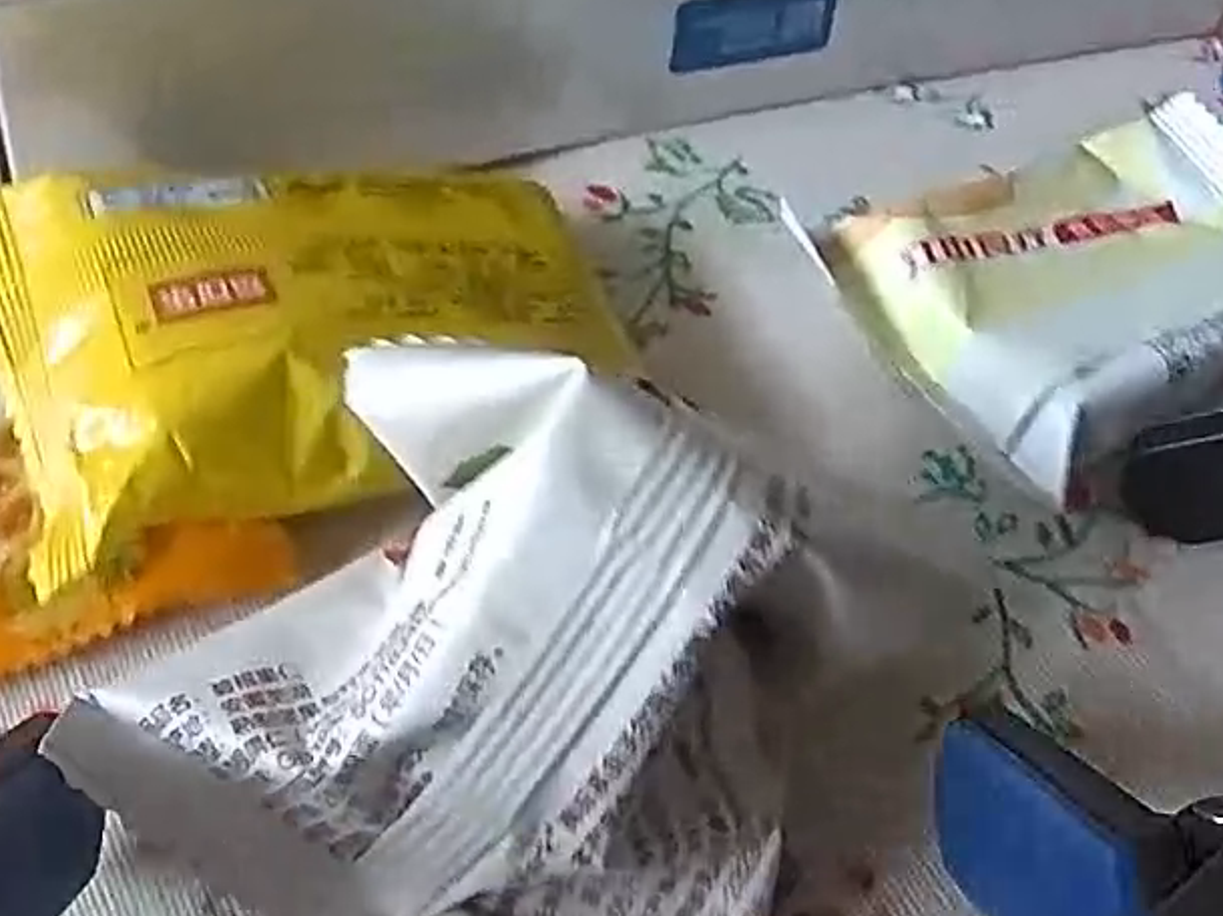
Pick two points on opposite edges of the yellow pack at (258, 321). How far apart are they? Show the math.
Physical size ≈ 7.9 cm
Edges: (6, 399), (566, 227)
Apparent size = √((566 − 6)² + (399 − 227)²) = 586 px
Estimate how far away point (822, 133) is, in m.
0.26
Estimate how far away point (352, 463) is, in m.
0.18
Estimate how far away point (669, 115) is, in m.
0.25
